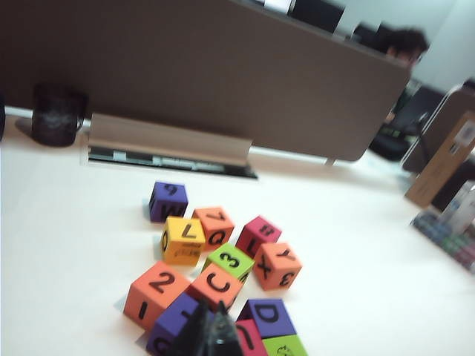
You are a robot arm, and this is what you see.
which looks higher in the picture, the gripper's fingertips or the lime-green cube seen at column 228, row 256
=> The lime-green cube seen at column 228, row 256 is higher in the picture.
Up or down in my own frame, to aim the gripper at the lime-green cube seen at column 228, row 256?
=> It's down.
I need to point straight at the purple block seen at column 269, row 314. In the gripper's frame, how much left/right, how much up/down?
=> You'd move 3.9 centimetres to the right and 26.4 centimetres down.
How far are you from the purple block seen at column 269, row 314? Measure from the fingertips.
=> 34.3 centimetres from the fingertips.
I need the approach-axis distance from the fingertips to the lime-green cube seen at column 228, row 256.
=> Estimated 29.4 centimetres.
